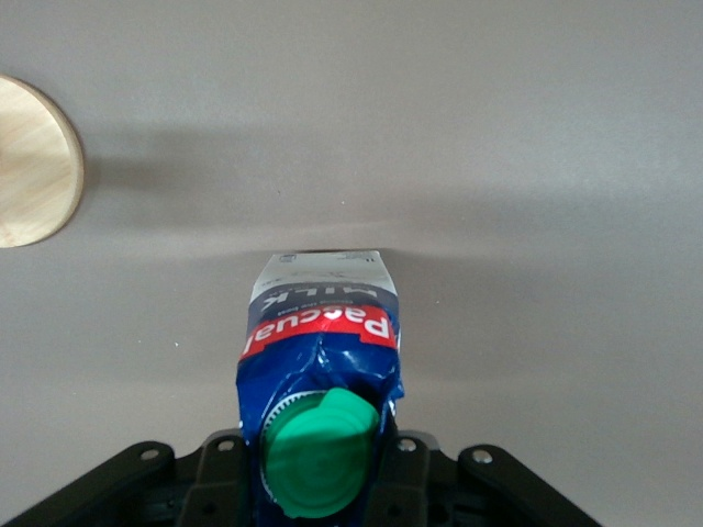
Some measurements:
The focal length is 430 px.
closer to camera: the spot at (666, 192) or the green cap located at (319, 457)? The green cap located at (319, 457) sits closer.
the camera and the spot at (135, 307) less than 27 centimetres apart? No.
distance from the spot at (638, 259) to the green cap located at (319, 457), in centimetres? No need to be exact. My estimate is 33 centimetres.
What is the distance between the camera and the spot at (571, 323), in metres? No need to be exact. Somewhere near 0.35 metres.
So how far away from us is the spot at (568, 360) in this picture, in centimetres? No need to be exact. It's about 36 centimetres away.
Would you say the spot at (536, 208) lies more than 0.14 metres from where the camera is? Yes.
